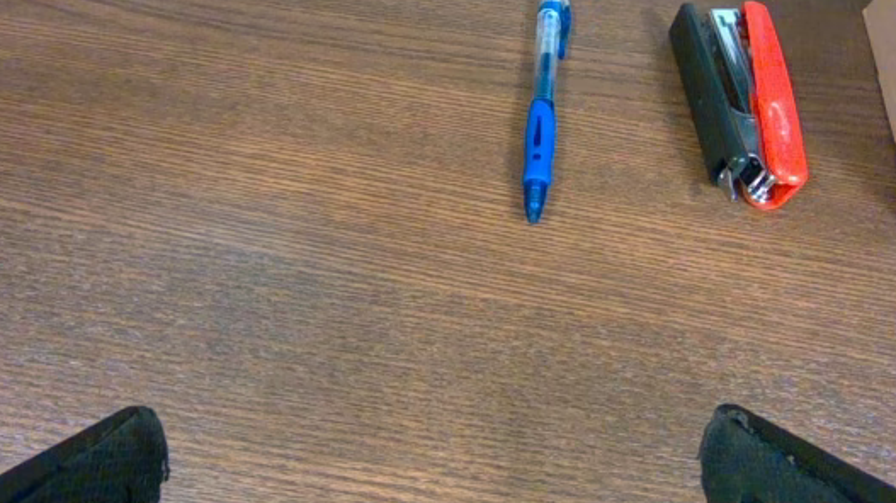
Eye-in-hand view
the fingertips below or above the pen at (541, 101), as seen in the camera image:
below
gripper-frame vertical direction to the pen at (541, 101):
up
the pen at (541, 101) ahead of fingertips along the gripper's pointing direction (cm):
16.2
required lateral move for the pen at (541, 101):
right
